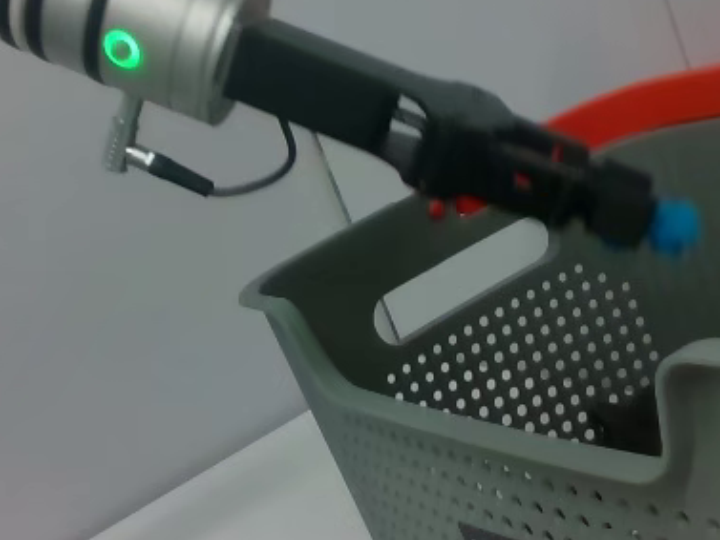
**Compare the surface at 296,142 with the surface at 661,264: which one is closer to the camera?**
the surface at 661,264

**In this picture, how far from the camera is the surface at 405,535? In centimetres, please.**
47.3 cm

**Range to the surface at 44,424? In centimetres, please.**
85.2 cm

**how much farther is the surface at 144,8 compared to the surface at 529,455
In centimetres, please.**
9.5 cm

